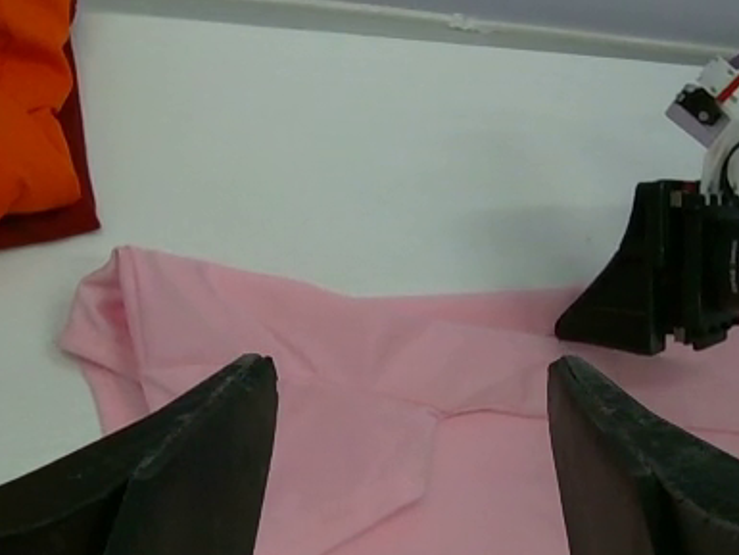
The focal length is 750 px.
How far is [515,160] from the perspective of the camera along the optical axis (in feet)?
1.886

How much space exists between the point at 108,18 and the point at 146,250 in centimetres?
18.4

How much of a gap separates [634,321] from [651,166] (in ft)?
0.782

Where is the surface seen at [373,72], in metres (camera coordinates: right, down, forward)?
(0.004, -0.156, 0.576)

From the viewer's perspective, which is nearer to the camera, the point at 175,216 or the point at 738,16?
the point at 175,216

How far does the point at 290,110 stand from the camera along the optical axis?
53.6 centimetres

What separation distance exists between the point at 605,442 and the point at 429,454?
355 mm

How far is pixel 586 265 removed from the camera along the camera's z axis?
54.4 centimetres

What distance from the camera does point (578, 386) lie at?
117mm

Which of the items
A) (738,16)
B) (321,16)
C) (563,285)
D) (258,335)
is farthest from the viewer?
(738,16)

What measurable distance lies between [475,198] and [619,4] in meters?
0.266

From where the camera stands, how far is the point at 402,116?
1.845 ft

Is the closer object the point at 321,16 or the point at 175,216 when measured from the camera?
the point at 175,216

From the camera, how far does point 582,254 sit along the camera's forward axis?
54.9cm

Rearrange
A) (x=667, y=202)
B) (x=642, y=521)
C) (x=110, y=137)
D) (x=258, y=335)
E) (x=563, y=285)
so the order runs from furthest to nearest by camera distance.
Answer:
(x=563, y=285), (x=110, y=137), (x=258, y=335), (x=667, y=202), (x=642, y=521)

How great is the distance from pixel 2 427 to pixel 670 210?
0.370 meters

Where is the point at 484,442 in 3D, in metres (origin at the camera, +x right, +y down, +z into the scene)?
(0.071, 0.101, 0.454)

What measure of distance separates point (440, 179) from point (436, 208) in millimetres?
26

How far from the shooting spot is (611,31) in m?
0.689

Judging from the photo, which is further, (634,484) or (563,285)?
(563,285)

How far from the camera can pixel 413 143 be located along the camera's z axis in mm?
553

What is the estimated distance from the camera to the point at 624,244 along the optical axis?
424mm

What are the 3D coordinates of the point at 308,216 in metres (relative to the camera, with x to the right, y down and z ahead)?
(-0.039, -0.040, 0.499)
